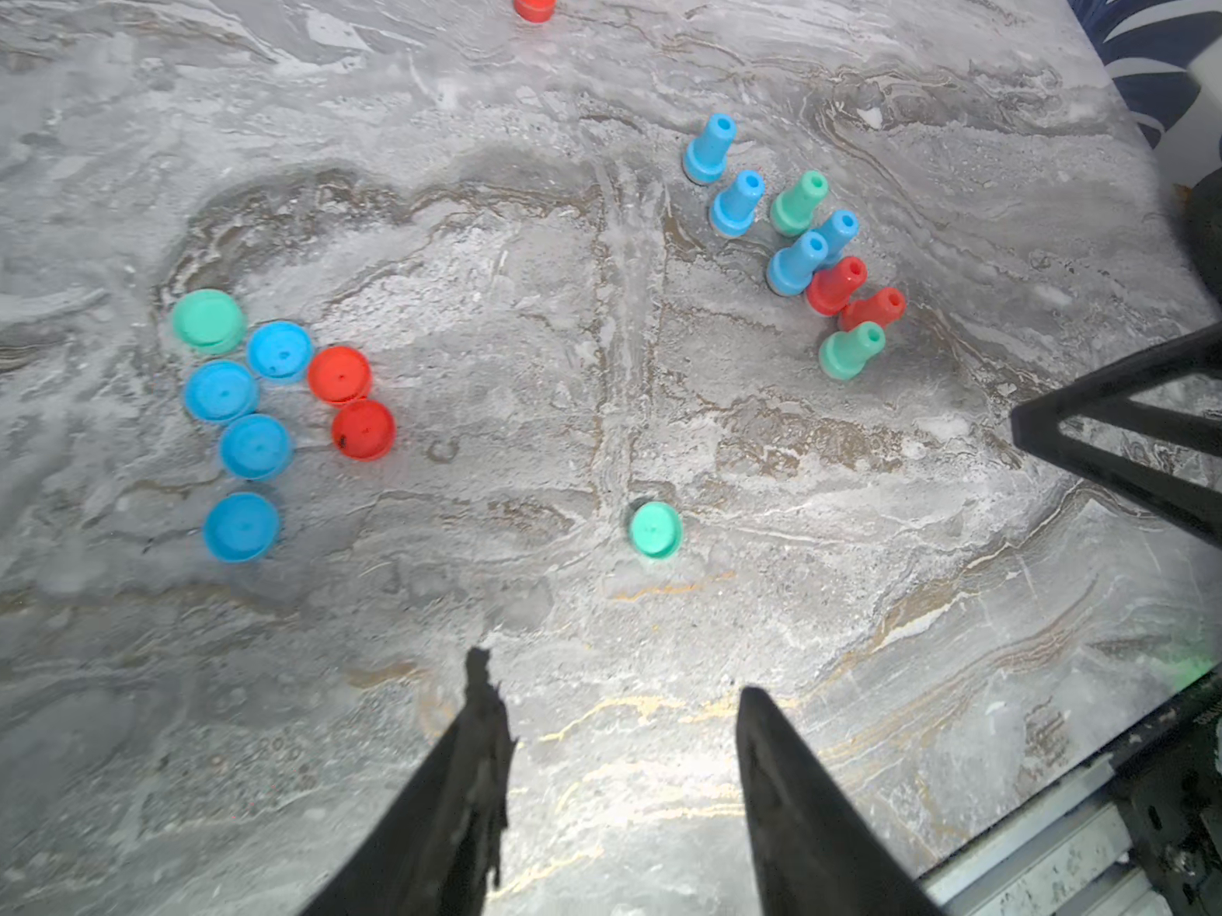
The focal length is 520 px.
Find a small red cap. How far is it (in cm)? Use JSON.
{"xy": [366, 422], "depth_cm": 23.3}
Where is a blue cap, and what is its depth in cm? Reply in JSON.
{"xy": [241, 525], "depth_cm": 21.4}
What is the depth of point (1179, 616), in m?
0.33
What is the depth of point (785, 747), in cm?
7.6
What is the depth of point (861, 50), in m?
0.40
